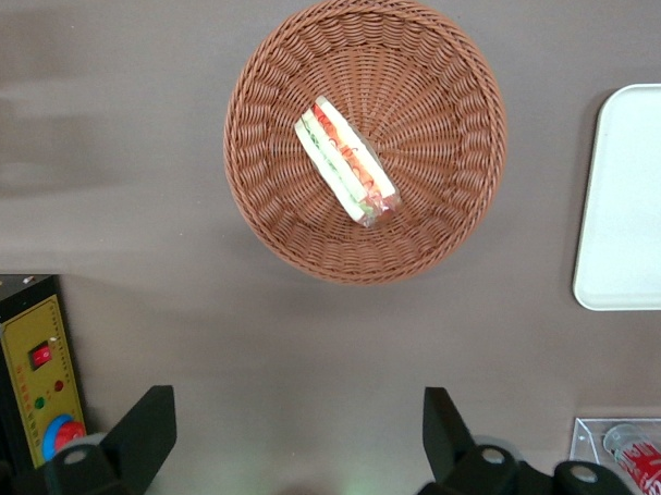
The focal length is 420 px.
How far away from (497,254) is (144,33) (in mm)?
484

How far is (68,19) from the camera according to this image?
0.473 m

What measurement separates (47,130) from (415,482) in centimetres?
68.8

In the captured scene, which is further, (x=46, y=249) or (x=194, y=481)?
(x=194, y=481)

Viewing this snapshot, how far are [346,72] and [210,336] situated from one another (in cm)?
37.6

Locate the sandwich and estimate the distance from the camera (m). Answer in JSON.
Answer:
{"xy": [344, 159], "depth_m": 0.409}

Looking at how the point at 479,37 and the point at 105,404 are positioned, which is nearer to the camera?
the point at 479,37

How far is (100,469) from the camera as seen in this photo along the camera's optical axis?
0.328 feet

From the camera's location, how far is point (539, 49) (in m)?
0.460

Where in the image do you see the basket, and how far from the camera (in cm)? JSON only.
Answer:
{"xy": [364, 138], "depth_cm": 42.0}

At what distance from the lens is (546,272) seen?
52.7cm

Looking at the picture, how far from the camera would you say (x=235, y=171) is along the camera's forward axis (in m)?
0.453

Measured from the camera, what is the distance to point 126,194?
1.714ft

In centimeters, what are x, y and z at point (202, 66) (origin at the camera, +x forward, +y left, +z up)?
(48.0, 14.5, 20.3)

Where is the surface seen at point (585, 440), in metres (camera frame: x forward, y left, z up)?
(0.586, -0.362, -0.274)

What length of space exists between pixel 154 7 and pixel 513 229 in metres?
0.482

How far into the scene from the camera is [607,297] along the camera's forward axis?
0.529 metres

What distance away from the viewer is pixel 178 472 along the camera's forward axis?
63.5 centimetres

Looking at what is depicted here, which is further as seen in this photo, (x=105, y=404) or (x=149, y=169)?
(x=105, y=404)
